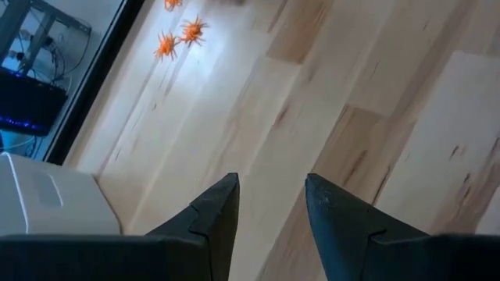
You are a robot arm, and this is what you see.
Along the tool axis, the orange spider near 193,27 sits beyond the tool tip by 8.1 inches.
With the gripper as reference, the orange spider near 193,27 sits to the left.
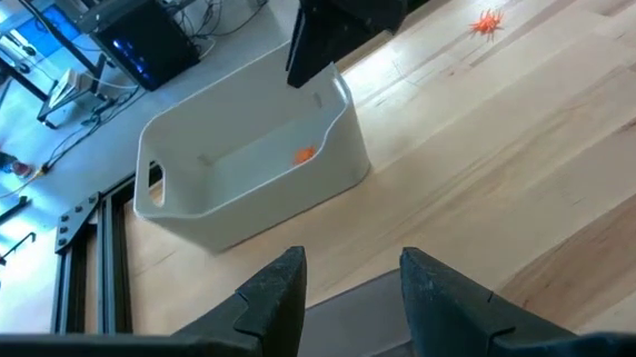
Along the tool axis, the orange spider near 485,26 sits beyond the tool tip by 12.5 inches.
With the gripper as reference, the orange spider near 485,26 sits to the right.
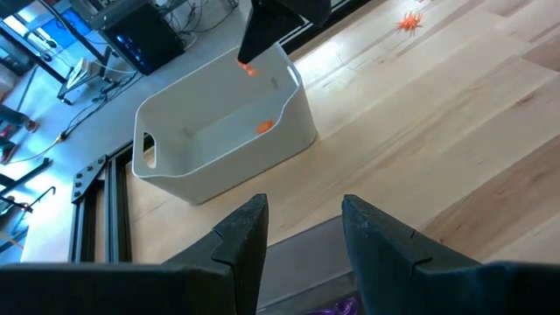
Along the tool axis, the orange spider near 409,23 sits beyond the tool tip by 12.6 inches.
With the gripper as reference, the orange spider near 409,23 sits to the right.
